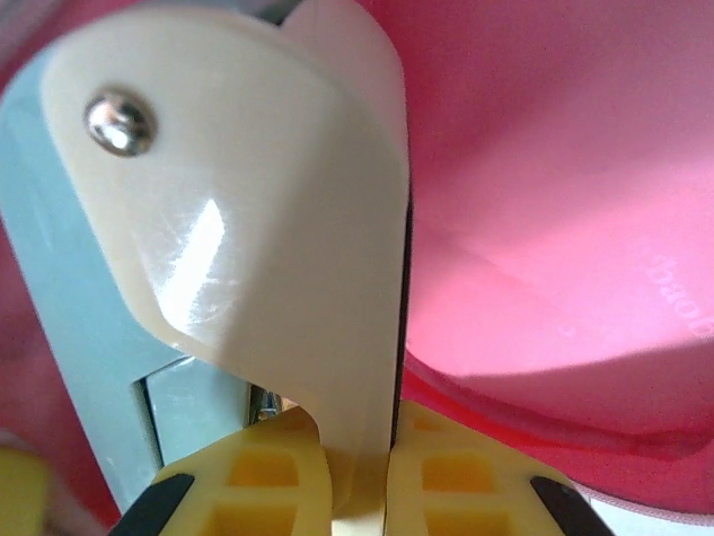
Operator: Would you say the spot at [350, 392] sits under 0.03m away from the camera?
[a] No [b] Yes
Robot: [a] No
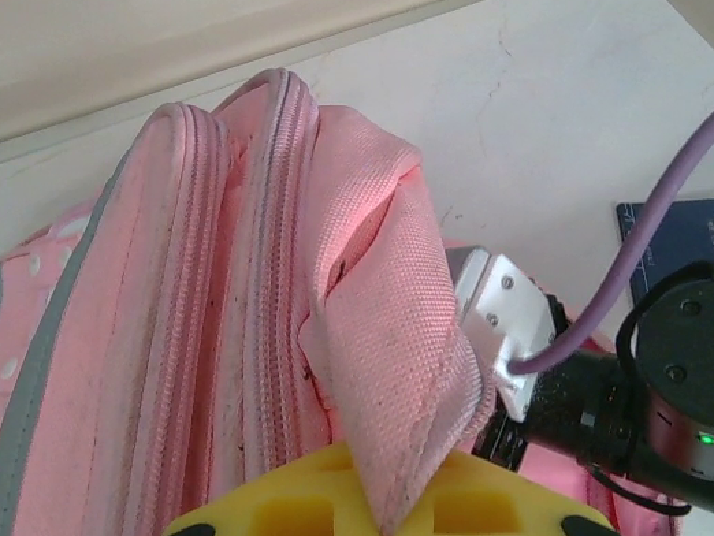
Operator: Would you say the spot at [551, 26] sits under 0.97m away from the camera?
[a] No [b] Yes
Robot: [b] Yes
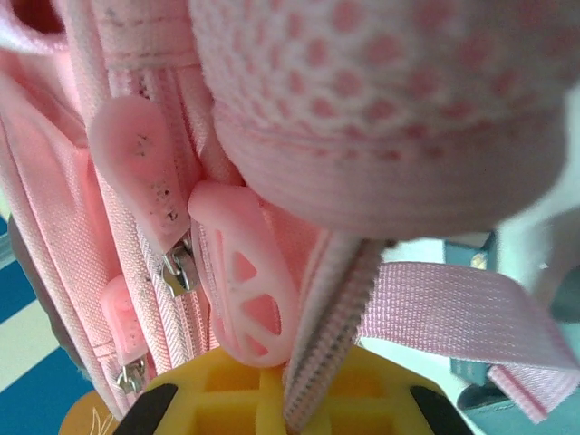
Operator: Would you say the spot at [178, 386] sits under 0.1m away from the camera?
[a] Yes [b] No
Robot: [a] Yes
